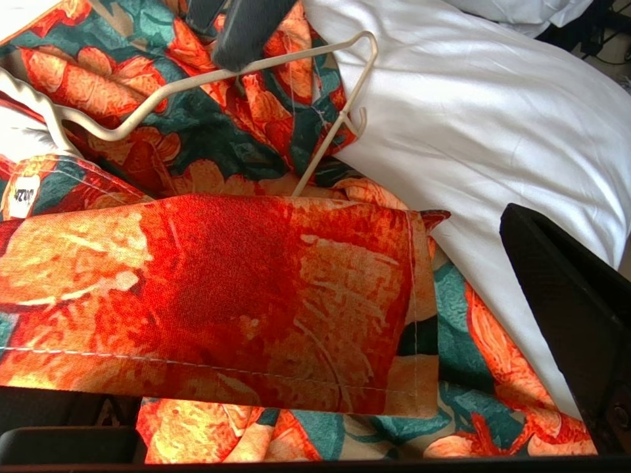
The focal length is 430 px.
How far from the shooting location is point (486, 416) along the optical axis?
0.225 m

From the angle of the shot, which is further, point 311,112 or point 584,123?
point 584,123

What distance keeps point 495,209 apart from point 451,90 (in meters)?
0.102

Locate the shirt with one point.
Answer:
(175,301)

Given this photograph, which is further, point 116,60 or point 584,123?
point 584,123

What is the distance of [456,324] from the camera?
25.1cm

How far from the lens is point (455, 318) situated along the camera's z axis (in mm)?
252

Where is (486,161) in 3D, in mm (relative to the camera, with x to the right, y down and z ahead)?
(122, -53, 310)

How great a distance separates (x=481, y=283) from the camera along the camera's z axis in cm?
26.9

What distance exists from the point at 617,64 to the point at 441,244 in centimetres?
137.8

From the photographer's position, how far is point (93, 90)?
25.2cm

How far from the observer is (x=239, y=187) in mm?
268

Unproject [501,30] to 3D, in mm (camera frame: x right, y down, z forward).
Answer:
(166, -185, 389)

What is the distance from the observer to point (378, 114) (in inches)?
12.28

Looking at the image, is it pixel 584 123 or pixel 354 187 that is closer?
pixel 354 187

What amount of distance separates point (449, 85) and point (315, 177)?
144mm

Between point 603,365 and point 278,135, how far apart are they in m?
0.220

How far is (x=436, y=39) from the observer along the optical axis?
35.8 cm
